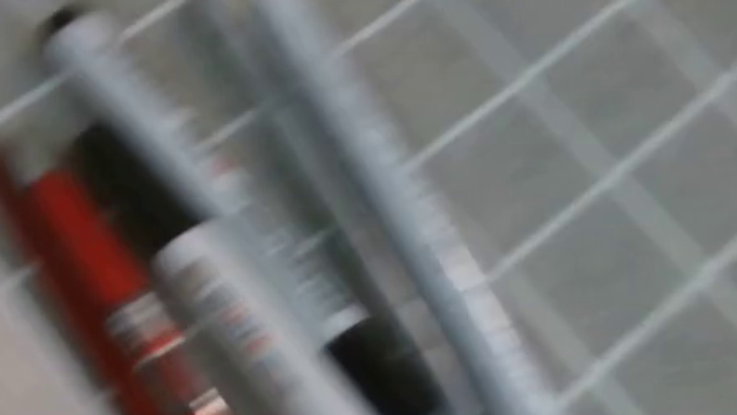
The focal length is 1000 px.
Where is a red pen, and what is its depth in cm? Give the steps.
Location: (120, 319)
Endpoints: (123, 411), (194, 367)
Span in the image = sqrt((194 - 123)**2 + (411 - 367)**2) = 84 px
Actual span ~ 2.1 cm
Depth = focal length * actual span / span in the image = 1000 * 2.1 / 84 = 25.0 cm
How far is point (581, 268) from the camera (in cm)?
29.2
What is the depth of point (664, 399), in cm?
28.8
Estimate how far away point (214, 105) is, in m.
0.285
